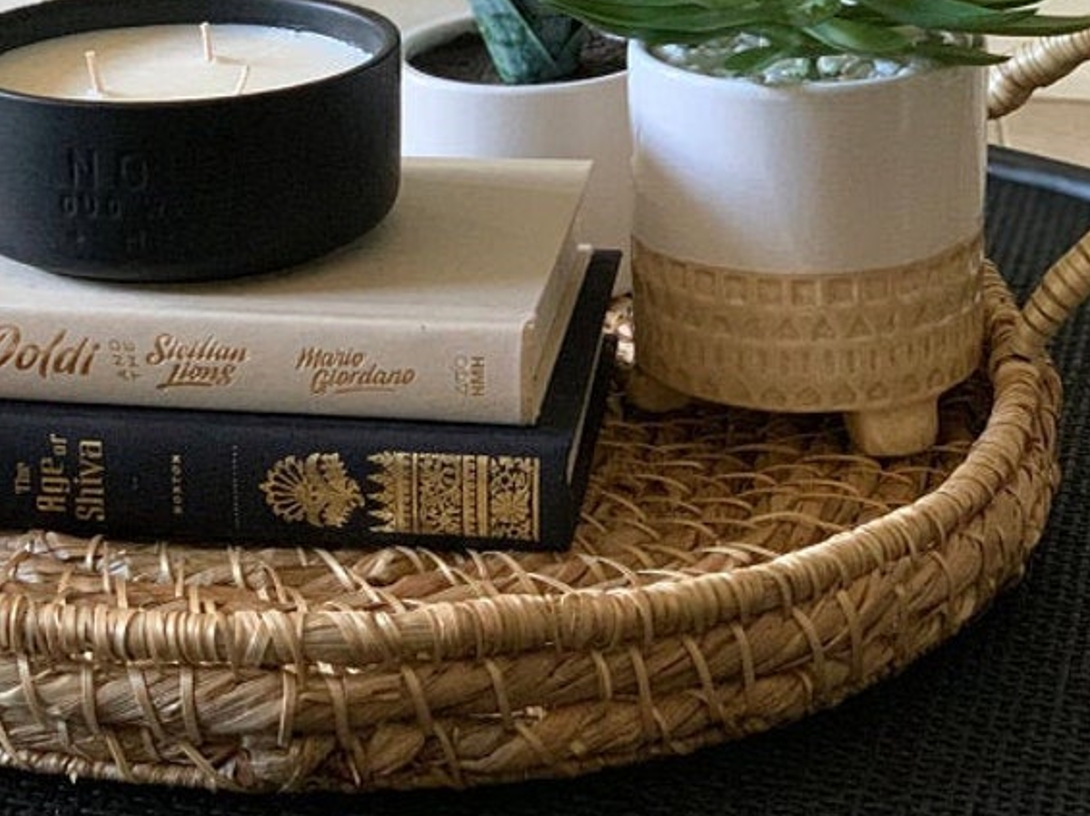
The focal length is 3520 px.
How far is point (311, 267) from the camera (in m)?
0.98
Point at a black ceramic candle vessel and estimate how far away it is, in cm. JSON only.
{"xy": [174, 130], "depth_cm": 94.8}
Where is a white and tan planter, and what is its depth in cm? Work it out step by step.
Pixel: (811, 242)
Endpoints: (629, 99), (973, 369)
Size in pixels = √((973 − 629)² + (369 − 99)²) = 437 px
Physical size ≈ 12.4 cm
Depth = focal length × physical size ÷ size in pixels = 3520 × 12.4 ÷ 437 = 99.9 cm
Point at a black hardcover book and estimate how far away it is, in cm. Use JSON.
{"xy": [157, 460], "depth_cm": 95.4}
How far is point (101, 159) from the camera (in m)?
0.95
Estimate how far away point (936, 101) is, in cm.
98.3
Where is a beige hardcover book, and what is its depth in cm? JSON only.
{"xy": [188, 342], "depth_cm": 95.1}
